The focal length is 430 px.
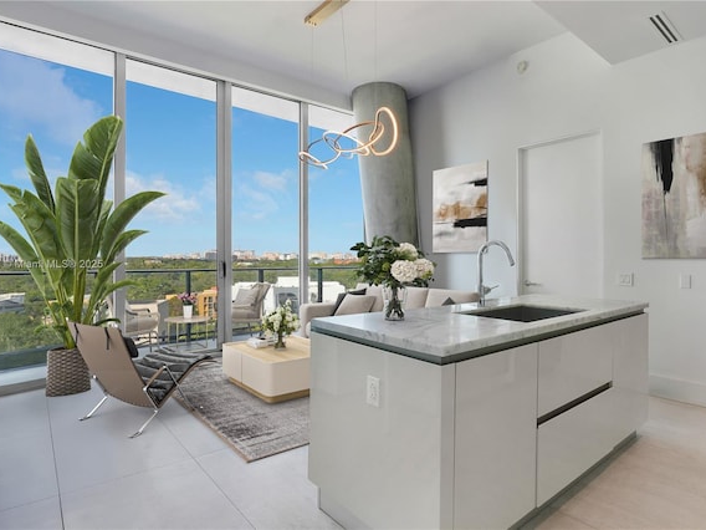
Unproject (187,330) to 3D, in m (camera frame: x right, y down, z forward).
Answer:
(-1.98, 0.78, 5.02)

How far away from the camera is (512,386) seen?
171 cm

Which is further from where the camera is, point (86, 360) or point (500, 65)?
point (500, 65)

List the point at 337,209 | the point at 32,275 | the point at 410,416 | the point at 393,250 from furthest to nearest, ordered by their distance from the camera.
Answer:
the point at 337,209 > the point at 32,275 > the point at 393,250 > the point at 410,416

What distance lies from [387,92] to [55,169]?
3886 mm

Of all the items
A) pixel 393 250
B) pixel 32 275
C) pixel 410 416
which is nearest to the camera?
pixel 410 416

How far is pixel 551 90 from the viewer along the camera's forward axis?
14.8ft

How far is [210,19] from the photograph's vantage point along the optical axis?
13.4 feet

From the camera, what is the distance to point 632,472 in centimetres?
239

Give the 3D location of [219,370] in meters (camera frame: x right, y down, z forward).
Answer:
(-1.37, 1.08, 4.34)

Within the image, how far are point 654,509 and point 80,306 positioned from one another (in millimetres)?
4120

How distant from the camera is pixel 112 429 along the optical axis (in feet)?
9.35

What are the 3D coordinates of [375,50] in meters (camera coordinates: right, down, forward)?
(0.25, -2.37, 4.72)

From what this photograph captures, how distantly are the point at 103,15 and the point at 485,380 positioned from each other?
4.67 m

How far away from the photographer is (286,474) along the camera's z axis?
2.30 m

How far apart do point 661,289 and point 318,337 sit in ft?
11.0

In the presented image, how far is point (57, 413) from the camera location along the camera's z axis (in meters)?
3.16

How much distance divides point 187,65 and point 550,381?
4.67 meters

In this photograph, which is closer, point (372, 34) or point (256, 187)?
point (372, 34)

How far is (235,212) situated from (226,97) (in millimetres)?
1357

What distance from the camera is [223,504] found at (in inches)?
79.3

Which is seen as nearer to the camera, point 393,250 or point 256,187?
point 393,250

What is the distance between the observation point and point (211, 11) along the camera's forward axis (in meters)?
3.95
